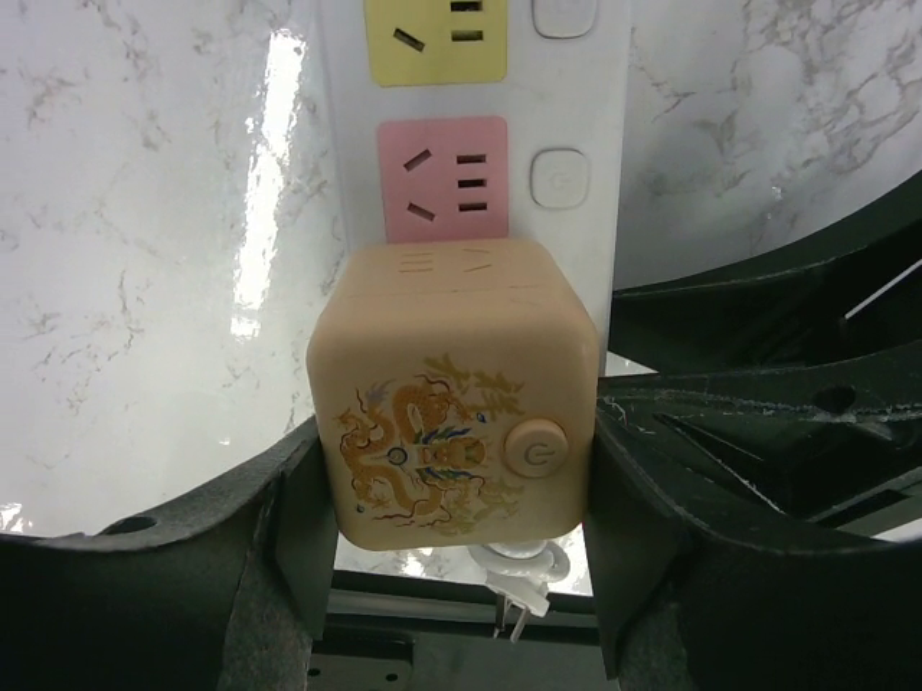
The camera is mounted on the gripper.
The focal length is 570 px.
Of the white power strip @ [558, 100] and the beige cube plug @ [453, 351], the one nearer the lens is the beige cube plug.
